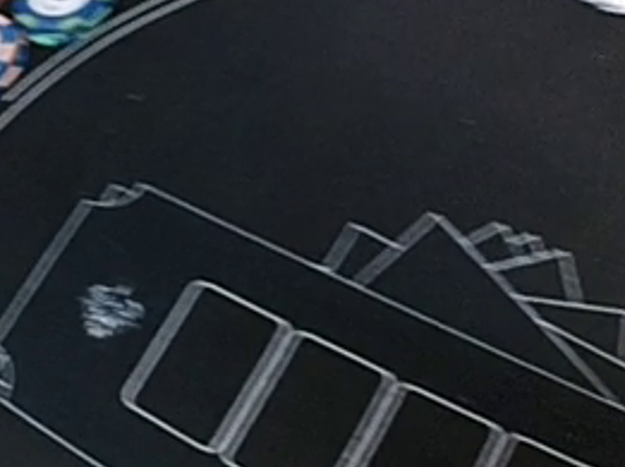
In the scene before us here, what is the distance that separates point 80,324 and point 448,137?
0.443 ft

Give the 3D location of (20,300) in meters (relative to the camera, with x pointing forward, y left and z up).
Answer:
(0.256, 0.096, -0.023)

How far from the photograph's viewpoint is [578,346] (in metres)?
0.24

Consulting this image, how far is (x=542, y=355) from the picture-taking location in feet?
0.77

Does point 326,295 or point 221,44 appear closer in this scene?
point 326,295

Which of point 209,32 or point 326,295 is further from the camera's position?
point 209,32

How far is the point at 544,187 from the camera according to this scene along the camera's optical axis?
257 mm

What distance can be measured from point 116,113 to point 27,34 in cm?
5.6

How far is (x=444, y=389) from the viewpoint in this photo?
23.4 centimetres

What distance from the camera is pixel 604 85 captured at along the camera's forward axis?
0.888ft

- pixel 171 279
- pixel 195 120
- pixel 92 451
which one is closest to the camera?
pixel 92 451

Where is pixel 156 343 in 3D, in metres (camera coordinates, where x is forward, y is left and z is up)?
(0.247, 0.048, -0.034)

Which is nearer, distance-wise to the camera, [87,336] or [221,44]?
[87,336]

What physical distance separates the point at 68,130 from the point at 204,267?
7.6 centimetres

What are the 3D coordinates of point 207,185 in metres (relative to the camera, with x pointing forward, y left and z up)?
(0.268, 0.035, 0.016)

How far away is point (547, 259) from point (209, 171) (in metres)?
0.11

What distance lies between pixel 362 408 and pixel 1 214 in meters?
0.14

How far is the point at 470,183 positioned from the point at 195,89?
0.10 metres

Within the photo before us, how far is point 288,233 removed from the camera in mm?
258

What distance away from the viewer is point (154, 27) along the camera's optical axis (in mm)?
297

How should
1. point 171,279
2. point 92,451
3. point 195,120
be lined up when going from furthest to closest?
point 195,120
point 171,279
point 92,451

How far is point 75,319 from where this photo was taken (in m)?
0.25

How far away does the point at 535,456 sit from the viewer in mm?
224
